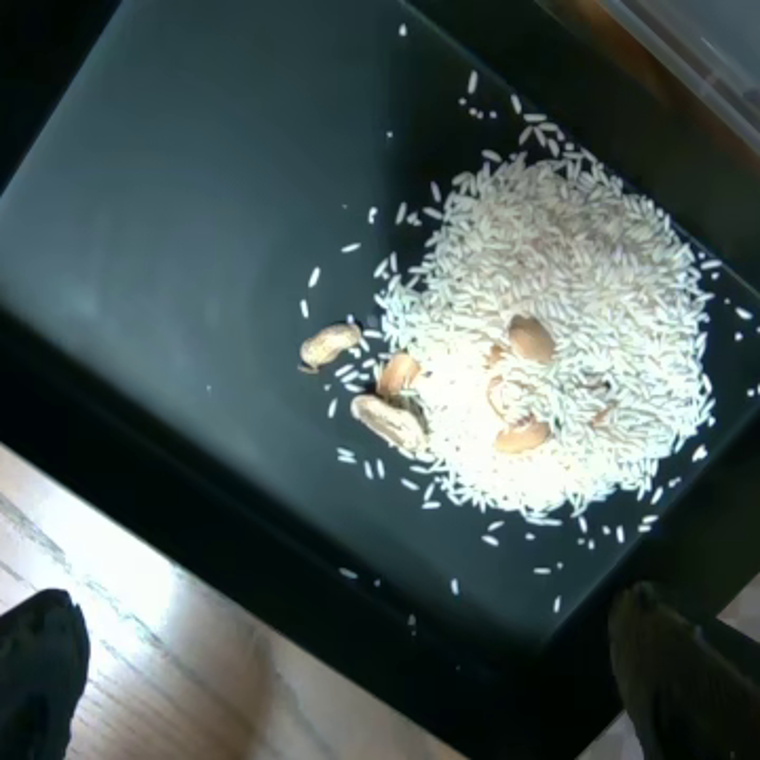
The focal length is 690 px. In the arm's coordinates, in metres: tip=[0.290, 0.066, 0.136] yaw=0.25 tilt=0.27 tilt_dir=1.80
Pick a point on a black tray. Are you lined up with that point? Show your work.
Black tray: pixel (150, 212)
Going straight down, the gripper lands at: (338, 399)
Gap right in the image ≈ -0.062 m
Gap up in the image ≈ 0.063 m
Image right, in the arm's axes = (cos(yaw), sin(yaw)) = (cos(0.25), sin(0.25)) = (0.969, 0.247)
Image up, in the arm's axes = (-sin(yaw), cos(yaw)) = (-0.247, 0.969)
Move = gap right × image right + gap up × image up = -0.062 × (0.969, 0.247) + 0.063 × (-0.247, 0.969) = (-0.076, 0.046) m
Target = tip + move = (0.290, 0.066) + (-0.076, 0.046) = (0.214, 0.112) m
Length of the move = √((-0.076)² + 0.046²) = 0.089 m
Lined up (within 0.02 m)? 0.089 ≥ 0.02, so no
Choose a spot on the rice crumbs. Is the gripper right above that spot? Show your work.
Rice crumbs: pixel (549, 381)
Going straight down, the gripper lands at: (338, 399)
Gap right in the image ≈ 0.071 m
Gap up in the image ≈ 0.009 m
Image right, in the arm's axes = (cos(yaw), sin(yaw)) = (cos(0.25), sin(0.25)) = (0.969, 0.247)
Image up, in the arm's axes = (-sin(yaw), cos(yaw)) = (-0.247, 0.969)
Move = gap right × image right + gap up × image up = 0.071 × (0.969, 0.247) + 0.009 × (-0.247, 0.969) = (0.067, 0.026) m
Target = tip + move = (0.290, 0.066) + (0.067, 0.026) = (0.357, 0.092) m
Length of the move = √(0.067² + 0.026²) = 0.072 m
Lined up (within 0.02 m)? 0.072 ≥ 0.02, so no
